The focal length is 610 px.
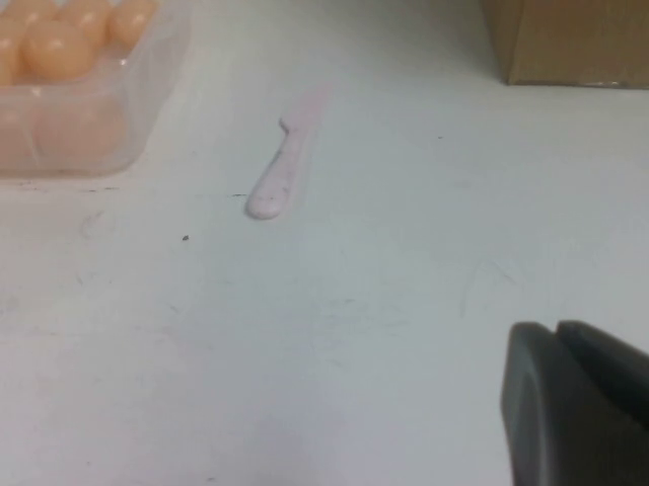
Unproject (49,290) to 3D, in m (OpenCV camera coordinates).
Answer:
(-0.133, 0.020, 0.308)

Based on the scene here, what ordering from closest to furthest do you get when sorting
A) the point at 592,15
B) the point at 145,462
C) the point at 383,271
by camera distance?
the point at 145,462, the point at 383,271, the point at 592,15

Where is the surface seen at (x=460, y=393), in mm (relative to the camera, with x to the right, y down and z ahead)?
(59, 59, 253)

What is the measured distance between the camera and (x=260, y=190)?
361 mm

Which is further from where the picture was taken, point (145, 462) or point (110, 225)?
point (110, 225)

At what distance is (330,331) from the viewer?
0.920 ft

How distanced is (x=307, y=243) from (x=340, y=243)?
0.017m

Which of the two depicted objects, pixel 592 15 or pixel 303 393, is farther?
pixel 592 15

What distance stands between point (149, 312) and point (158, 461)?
7.9cm

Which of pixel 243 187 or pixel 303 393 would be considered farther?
pixel 243 187

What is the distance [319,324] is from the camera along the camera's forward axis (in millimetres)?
284

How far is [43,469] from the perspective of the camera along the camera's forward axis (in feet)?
0.778

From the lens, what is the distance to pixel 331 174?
37.1 cm

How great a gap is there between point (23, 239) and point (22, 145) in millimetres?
55

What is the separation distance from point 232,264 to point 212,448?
103 millimetres

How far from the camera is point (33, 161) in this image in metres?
0.358

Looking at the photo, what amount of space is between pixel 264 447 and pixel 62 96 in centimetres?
22.1

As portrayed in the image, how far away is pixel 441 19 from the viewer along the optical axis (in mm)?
526

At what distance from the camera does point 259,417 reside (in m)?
0.249

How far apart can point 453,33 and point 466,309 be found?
30.3 cm

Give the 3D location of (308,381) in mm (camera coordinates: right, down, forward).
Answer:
(-3, 56, 261)

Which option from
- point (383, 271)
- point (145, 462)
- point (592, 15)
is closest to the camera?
point (145, 462)

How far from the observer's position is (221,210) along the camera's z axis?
1.151ft
